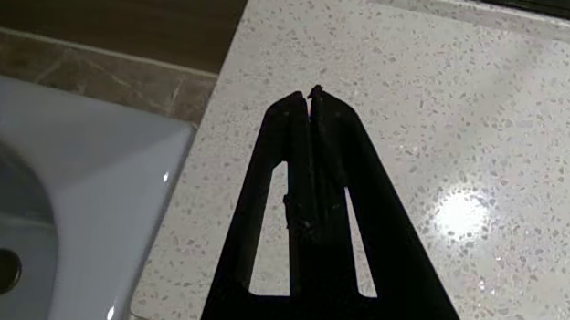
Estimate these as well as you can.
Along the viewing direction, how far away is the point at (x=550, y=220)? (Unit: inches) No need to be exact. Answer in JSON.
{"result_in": 15}
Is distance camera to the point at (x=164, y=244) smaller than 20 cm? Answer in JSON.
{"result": false}
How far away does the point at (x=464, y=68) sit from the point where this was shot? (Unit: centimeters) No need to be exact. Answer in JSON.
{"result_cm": 42}
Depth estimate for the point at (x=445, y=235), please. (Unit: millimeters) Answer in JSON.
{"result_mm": 372}
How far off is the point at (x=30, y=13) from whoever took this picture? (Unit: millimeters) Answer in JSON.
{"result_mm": 724}
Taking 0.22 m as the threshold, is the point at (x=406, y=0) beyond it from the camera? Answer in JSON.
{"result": true}
